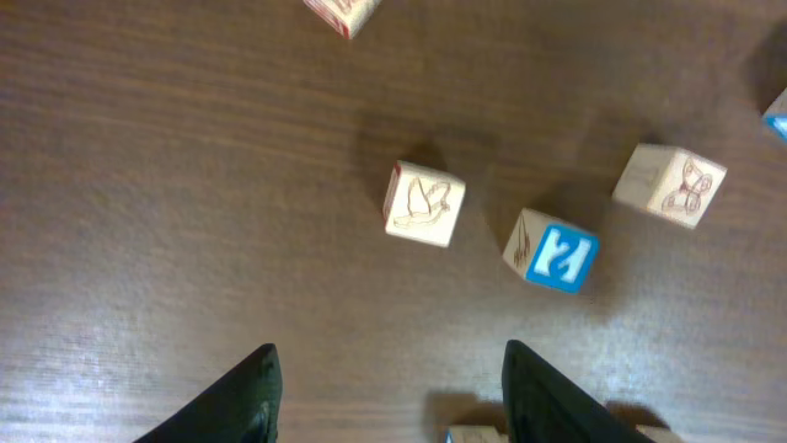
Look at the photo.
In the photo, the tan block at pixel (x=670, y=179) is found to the right of the gripper.
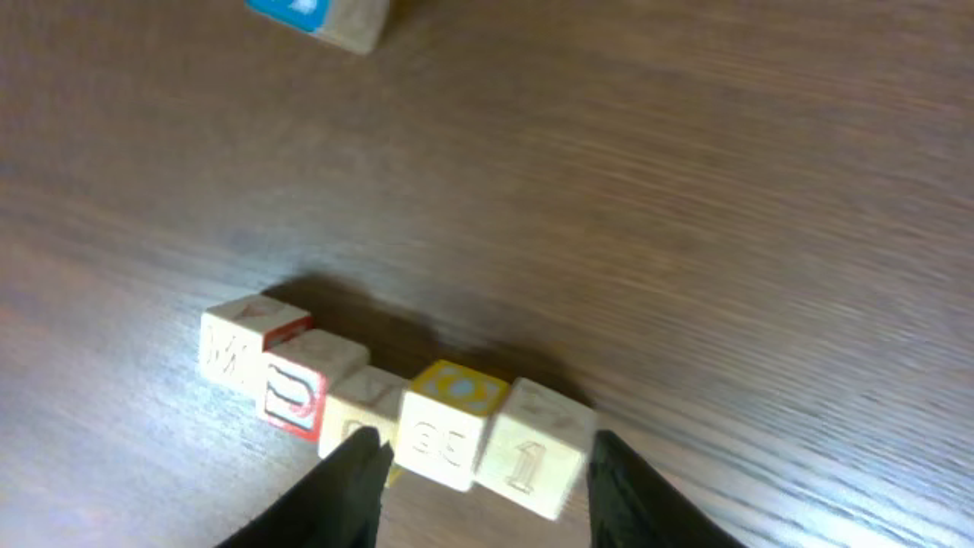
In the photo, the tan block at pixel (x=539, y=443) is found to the right of the gripper.
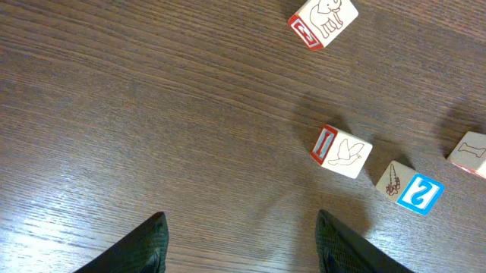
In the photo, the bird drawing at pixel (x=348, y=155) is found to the right of the gripper.
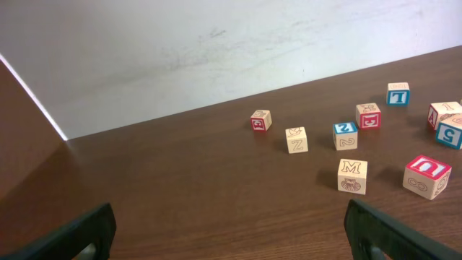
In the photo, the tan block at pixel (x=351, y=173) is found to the right of the gripper.
